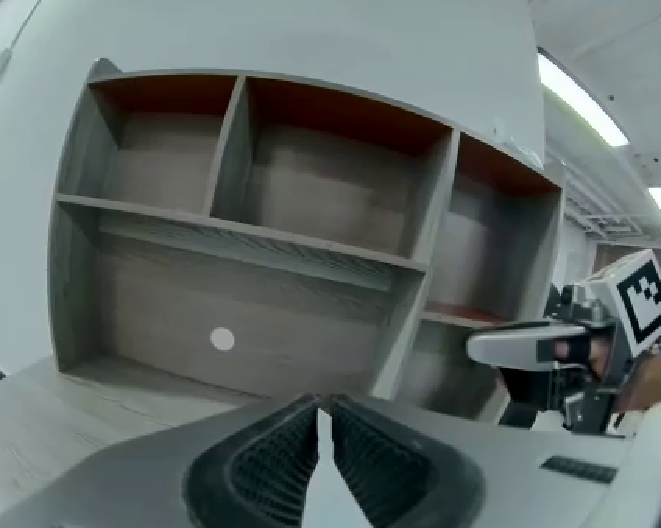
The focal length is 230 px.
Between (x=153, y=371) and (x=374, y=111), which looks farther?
(x=153, y=371)

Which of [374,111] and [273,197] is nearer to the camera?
[374,111]

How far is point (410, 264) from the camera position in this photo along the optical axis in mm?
313

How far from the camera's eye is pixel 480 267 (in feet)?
1.53

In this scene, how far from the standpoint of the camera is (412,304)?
0.34m

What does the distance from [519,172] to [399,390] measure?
502 millimetres

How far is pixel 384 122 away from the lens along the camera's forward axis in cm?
33.9

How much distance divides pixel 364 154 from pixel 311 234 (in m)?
0.18

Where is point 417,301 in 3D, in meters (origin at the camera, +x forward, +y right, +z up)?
(0.325, 0.124, -0.053)

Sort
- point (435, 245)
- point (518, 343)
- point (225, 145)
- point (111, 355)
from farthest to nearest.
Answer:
point (111, 355), point (435, 245), point (225, 145), point (518, 343)

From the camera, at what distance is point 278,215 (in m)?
0.42

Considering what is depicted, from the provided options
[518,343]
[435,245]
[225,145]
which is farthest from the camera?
[435,245]

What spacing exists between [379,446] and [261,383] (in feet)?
1.49

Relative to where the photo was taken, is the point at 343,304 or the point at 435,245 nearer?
the point at 435,245

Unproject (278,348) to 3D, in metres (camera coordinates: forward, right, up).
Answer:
(0.445, -0.104, -0.169)

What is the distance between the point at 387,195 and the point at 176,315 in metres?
0.48

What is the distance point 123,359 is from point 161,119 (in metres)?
0.53

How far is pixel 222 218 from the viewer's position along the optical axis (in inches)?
12.79

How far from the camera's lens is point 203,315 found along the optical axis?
0.42 metres

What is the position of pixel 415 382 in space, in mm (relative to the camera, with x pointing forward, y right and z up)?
(481, 195, -266)

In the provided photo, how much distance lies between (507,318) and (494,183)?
11.02 inches

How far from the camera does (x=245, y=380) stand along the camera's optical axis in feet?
1.46

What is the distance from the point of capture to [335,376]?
460mm
